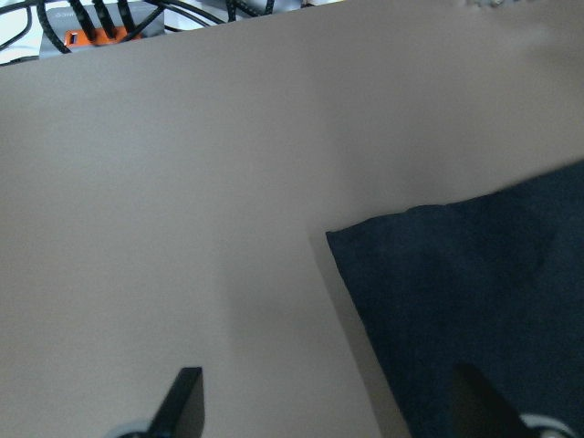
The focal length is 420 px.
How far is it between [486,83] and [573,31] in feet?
0.27

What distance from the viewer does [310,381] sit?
0.703 ft

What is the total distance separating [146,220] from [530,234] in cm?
22.1

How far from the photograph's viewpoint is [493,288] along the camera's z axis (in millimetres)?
233

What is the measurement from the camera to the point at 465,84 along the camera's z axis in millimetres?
280

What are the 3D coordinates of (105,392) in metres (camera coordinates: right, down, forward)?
(-0.092, 0.085, 0.209)

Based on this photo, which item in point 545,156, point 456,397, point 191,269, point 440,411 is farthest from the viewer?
point 545,156

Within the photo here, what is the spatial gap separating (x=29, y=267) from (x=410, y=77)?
257 mm

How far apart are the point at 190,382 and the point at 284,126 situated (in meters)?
0.18

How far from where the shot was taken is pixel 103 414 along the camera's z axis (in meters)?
0.20

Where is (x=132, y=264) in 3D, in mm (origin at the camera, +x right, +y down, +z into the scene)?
(-88, 24, 234)

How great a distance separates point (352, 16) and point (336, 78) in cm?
4.9

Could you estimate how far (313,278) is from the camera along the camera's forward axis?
0.768ft

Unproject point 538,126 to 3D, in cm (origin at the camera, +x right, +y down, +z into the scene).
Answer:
(15.8, -6.1, 27.2)

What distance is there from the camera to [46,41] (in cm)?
32.7

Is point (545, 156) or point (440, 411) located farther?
point (545, 156)

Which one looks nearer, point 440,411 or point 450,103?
point 440,411

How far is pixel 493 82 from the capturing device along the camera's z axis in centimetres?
28.1

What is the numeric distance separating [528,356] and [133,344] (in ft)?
0.68

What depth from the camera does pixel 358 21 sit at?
0.950ft

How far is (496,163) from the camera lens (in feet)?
0.86

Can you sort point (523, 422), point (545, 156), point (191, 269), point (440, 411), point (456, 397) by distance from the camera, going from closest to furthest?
point (523, 422) → point (456, 397) → point (440, 411) → point (191, 269) → point (545, 156)

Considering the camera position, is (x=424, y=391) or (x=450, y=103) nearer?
(x=424, y=391)
